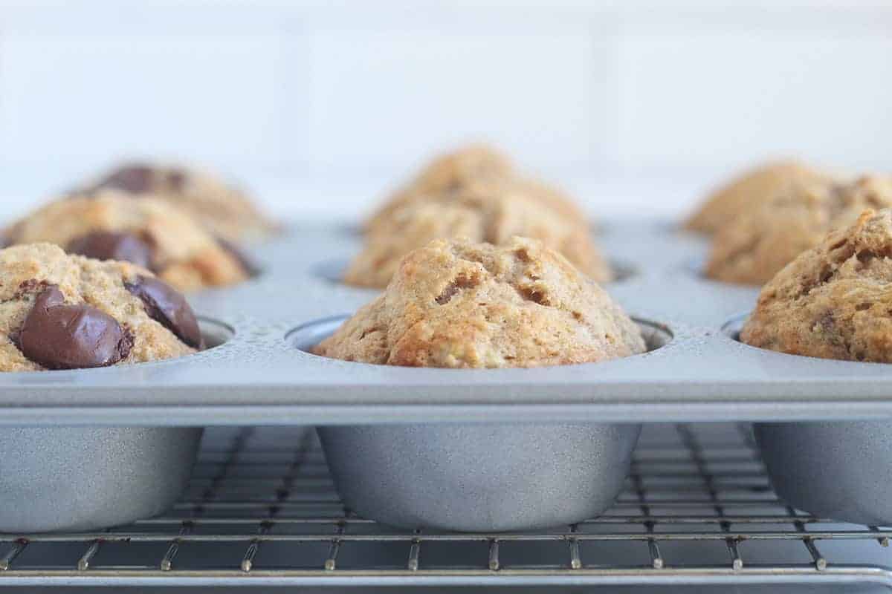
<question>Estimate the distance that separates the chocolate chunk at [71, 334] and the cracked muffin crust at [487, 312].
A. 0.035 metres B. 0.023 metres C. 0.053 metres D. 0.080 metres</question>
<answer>D. 0.080 metres</answer>
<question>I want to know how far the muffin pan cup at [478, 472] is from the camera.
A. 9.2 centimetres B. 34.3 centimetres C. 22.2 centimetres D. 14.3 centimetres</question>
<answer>B. 34.3 centimetres</answer>
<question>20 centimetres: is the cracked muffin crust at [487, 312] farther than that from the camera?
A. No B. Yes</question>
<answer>B. Yes</answer>
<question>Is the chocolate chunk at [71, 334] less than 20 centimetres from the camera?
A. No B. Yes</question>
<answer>A. No</answer>
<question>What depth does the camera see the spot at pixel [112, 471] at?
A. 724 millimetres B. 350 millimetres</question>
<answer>B. 350 millimetres</answer>
